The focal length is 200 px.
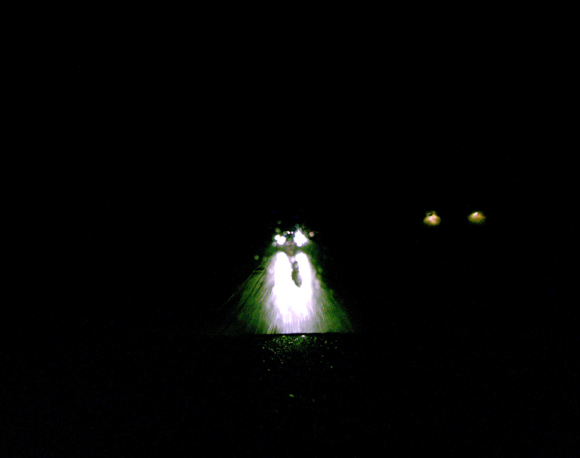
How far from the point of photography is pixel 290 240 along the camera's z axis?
55.6 ft

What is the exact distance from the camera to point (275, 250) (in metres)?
16.6

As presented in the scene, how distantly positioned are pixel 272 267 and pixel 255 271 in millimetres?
1024

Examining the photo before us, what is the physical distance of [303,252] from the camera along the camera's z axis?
14662 millimetres

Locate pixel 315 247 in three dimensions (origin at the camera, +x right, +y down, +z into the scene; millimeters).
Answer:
(2177, 1478, 18305)

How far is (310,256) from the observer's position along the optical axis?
1248cm

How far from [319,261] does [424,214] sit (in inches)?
2891

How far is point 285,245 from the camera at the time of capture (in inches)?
621

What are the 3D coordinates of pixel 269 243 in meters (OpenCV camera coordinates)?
(-2.61, 1.52, 25.07)

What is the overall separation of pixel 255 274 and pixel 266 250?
349 inches

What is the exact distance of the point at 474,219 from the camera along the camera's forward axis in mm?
68617

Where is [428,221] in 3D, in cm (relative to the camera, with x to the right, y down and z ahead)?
(4640, -326, 6893)

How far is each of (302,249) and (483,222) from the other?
82.2 m

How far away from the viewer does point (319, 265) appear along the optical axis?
9.57 meters

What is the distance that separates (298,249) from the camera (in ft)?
55.5

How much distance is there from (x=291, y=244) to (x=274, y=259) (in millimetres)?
4007

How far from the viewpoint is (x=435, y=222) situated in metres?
69.0

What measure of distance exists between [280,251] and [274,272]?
7.39 m
